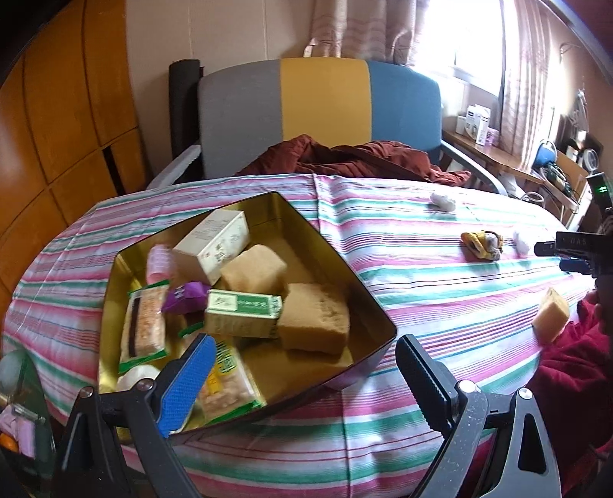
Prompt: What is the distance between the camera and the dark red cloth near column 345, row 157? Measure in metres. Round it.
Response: 0.60 metres

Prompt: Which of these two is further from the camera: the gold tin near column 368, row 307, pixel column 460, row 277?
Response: Pixel column 460, row 277

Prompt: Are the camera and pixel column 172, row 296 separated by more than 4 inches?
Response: Yes

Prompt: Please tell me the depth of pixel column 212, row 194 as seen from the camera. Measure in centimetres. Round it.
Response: 47 centimetres

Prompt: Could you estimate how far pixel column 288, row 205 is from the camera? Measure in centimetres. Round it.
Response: 32 centimetres

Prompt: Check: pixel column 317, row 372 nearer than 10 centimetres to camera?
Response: No

